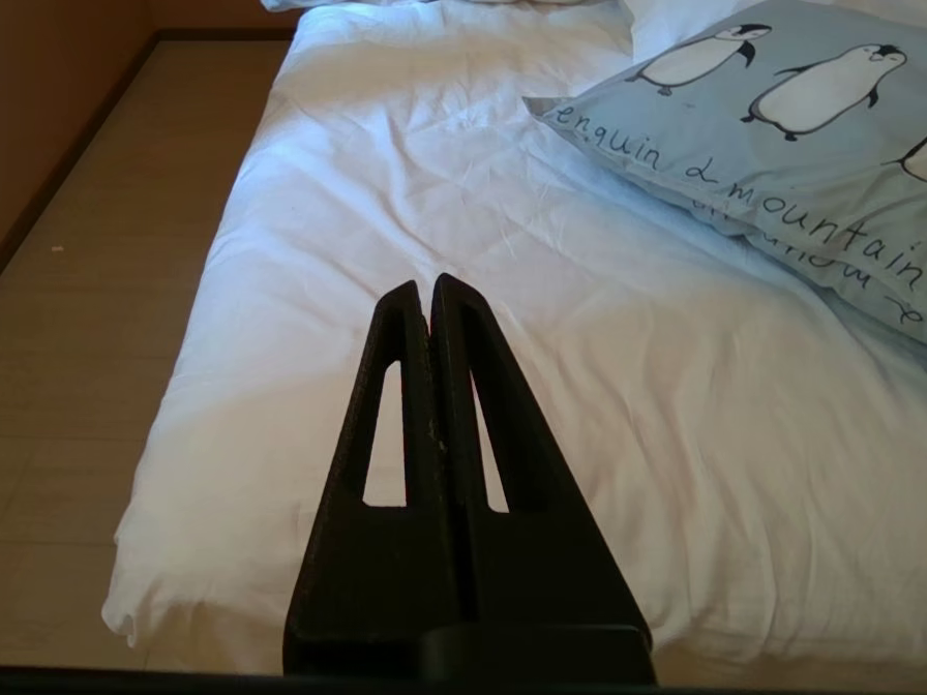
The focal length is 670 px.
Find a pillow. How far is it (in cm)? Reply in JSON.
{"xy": [820, 146], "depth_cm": 51.6}
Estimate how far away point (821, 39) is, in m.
0.575
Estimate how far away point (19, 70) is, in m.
1.609
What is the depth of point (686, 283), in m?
0.576
